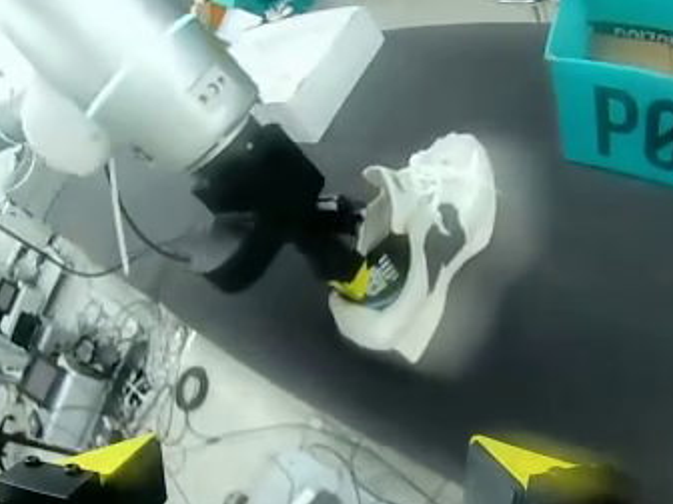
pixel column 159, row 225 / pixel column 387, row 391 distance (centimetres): 65
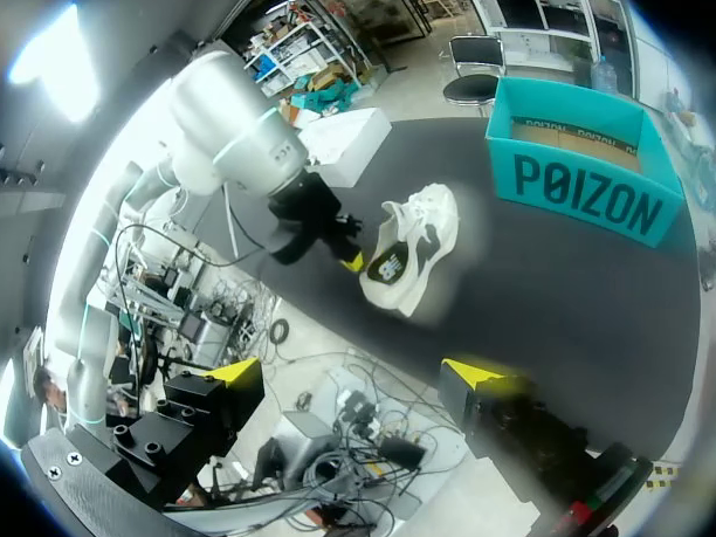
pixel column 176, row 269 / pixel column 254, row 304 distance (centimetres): 181
